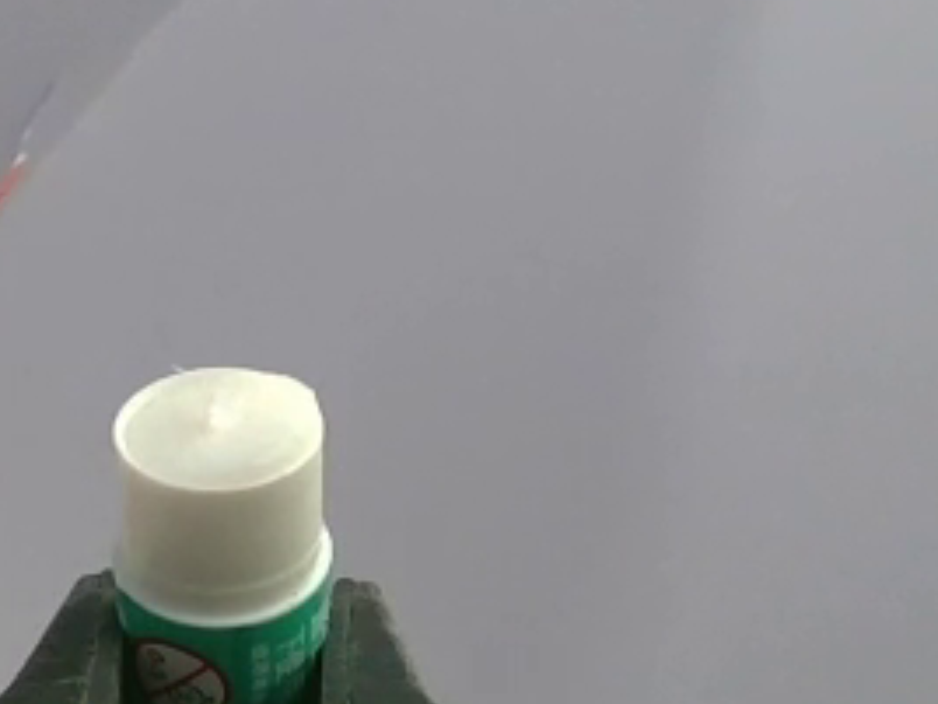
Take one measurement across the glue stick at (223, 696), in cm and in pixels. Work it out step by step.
Real size ≈ 1.5 cm
Endpoints: (126, 699), (315, 694)
Size in pixels = √((315 - 126)² + (699 - 694)²) = 189 px
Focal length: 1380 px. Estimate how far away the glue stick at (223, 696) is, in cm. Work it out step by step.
Depth = focal length × real size / size in pixels = 1380 × 1.5 / 189 = 11.0 cm
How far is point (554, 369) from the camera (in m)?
0.830
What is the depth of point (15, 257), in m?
0.945
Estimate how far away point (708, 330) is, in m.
0.805
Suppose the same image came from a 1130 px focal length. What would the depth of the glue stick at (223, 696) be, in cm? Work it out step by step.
Depth = focal length × real size / size in pixels = 1130 × 1.5 / 189 = 9.0 cm
